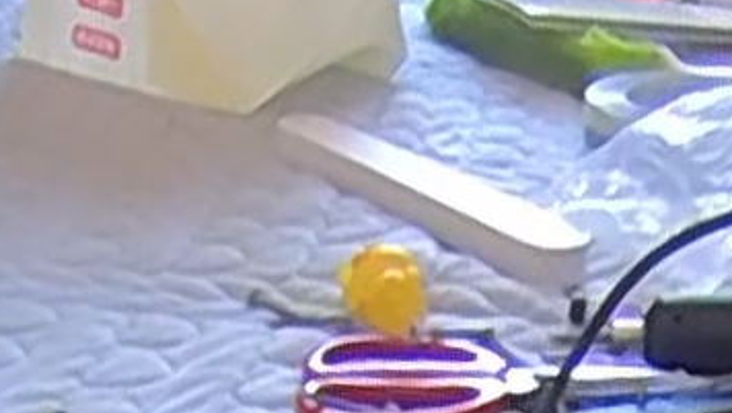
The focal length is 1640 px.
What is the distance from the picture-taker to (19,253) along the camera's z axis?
818 millimetres

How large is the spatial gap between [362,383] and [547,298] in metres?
0.135

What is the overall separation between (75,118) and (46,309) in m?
0.322

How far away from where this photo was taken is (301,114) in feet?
3.370

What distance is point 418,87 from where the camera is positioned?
1.120m

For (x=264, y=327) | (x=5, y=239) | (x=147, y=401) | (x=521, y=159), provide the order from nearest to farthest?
(x=147, y=401), (x=264, y=327), (x=5, y=239), (x=521, y=159)

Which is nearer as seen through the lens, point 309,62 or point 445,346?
point 445,346

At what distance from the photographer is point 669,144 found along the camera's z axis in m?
0.836

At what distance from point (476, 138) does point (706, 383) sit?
0.373m

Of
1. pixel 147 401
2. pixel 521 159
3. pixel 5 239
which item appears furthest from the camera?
pixel 521 159

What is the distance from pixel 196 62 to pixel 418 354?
40.9 cm

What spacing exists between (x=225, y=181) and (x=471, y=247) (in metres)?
0.170

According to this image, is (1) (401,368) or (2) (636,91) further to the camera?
(2) (636,91)

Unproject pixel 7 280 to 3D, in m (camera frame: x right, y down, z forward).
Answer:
(-0.172, 0.036, 0.778)

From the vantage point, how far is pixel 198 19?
1059 mm

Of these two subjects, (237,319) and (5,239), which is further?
(5,239)

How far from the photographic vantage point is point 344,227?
85.7 cm

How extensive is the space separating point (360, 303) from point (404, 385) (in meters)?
0.073

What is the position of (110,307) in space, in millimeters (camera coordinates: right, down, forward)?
(-119, 47, 756)

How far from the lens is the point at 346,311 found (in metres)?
0.765

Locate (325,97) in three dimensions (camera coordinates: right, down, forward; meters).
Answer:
(-0.026, -0.071, 1.065)

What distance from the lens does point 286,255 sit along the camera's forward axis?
0.832 metres

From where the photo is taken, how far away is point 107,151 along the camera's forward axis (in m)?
0.995
